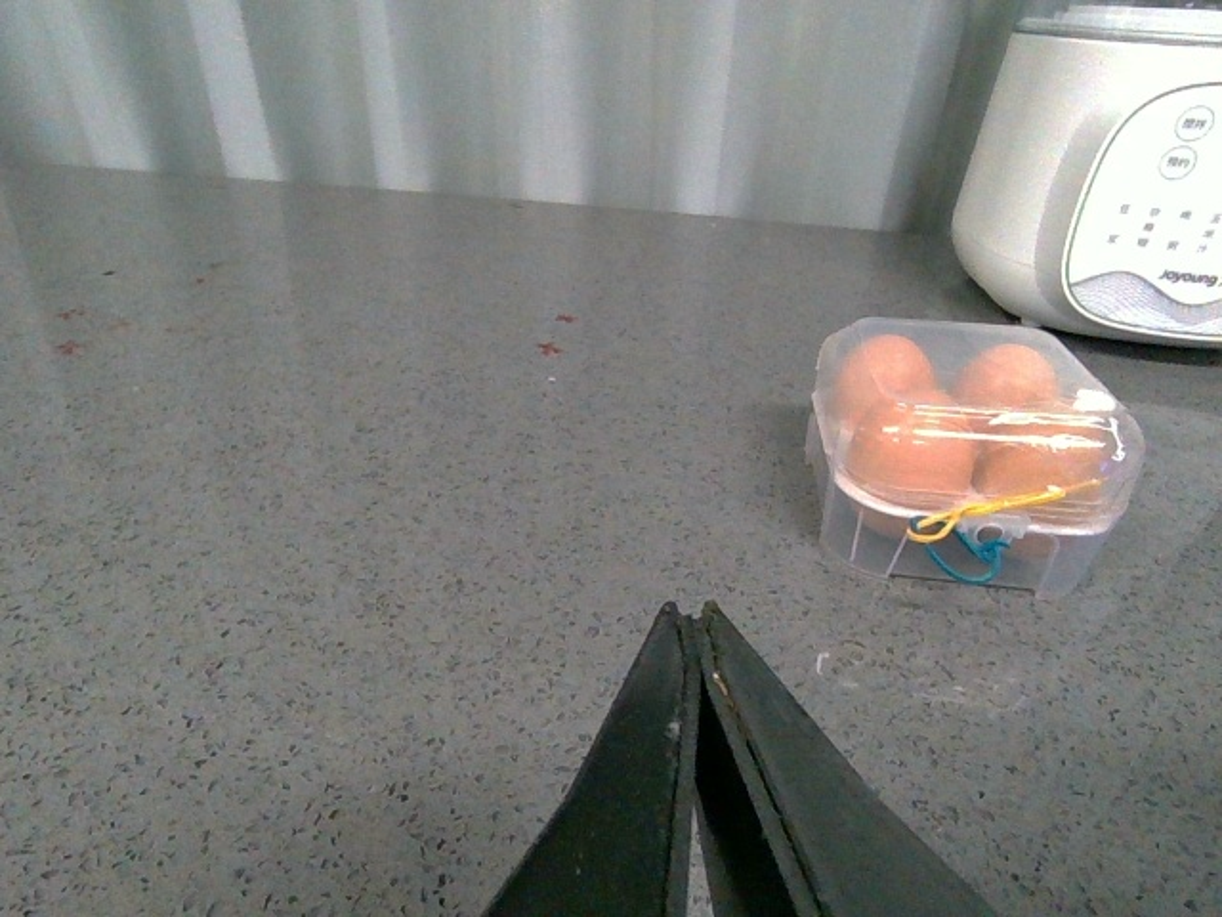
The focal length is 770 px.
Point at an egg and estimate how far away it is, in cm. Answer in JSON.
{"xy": [888, 367], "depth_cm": 28.8}
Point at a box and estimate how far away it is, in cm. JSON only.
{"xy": [978, 463], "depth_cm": 25.0}
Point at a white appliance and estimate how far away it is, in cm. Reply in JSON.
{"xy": [1089, 211], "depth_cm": 42.2}
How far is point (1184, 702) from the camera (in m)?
0.232
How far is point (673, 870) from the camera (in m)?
0.059
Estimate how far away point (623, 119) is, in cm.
69.3
